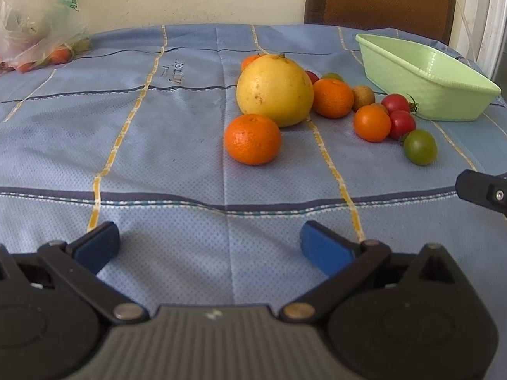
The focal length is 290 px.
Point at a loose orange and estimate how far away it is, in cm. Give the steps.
Position in the image: (252, 140)
Opposite edges: (223, 140), (281, 140)
Size in pixels = 281 - 223 = 58 px
Actual size: about 3.9 cm
Depth = focal length * actual size / size in pixels = 290 * 3.9 / 58 = 19.5 cm
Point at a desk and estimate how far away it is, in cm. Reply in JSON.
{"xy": [168, 124], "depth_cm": 23.9}
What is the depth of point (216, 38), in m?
0.469
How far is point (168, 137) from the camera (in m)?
0.223
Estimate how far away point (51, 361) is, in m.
0.039
